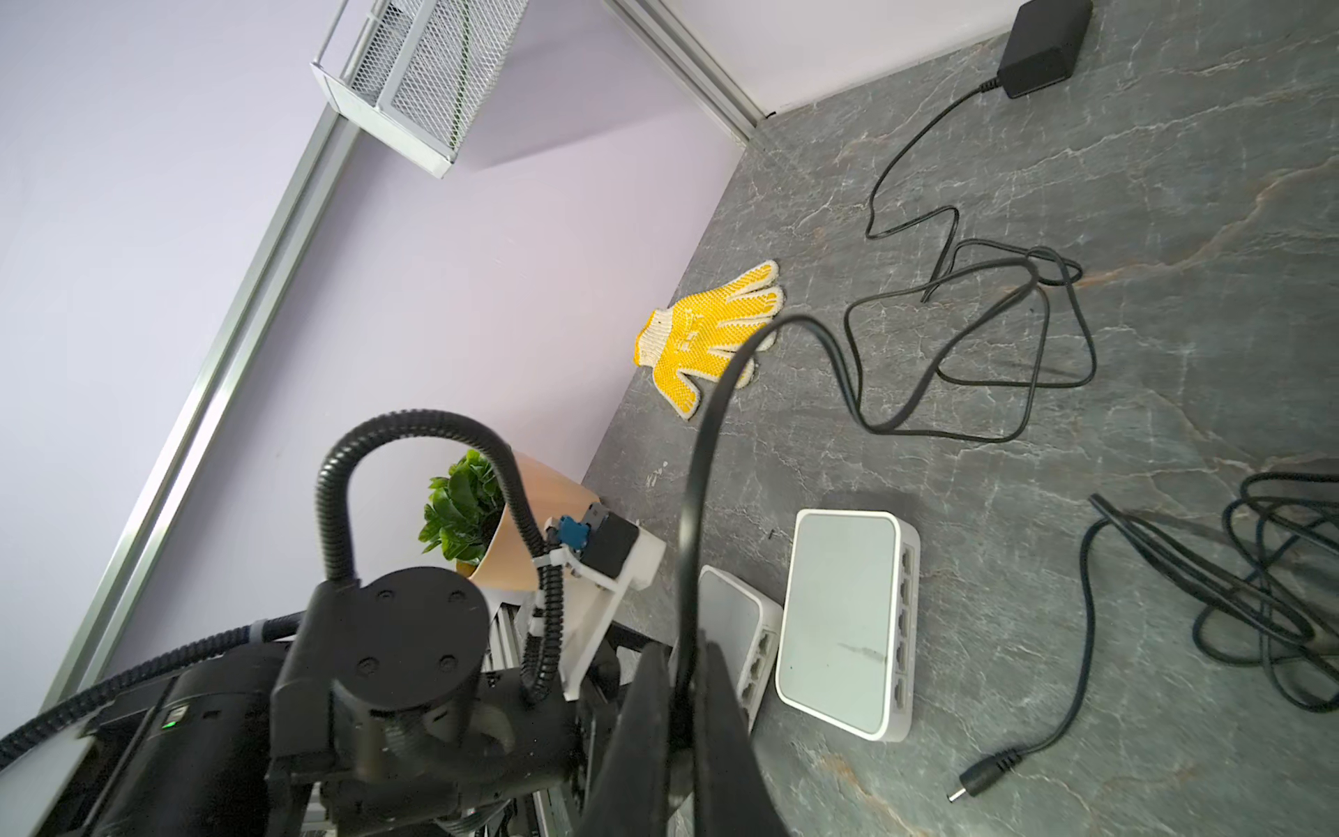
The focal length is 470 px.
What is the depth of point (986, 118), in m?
0.331
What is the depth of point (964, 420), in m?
0.267
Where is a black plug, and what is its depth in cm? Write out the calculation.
Position in the image: (1048, 30)
Edges: (1009, 36), (1076, 57)
Apparent size = √((1076 − 1009)² + (57 − 36)²) = 70 px
Physical size ≈ 4.2 cm
Distance from the camera = focal length × physical size / apparent size = 470 × 4.2 / 70 = 28.2 cm
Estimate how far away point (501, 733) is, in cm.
23.2
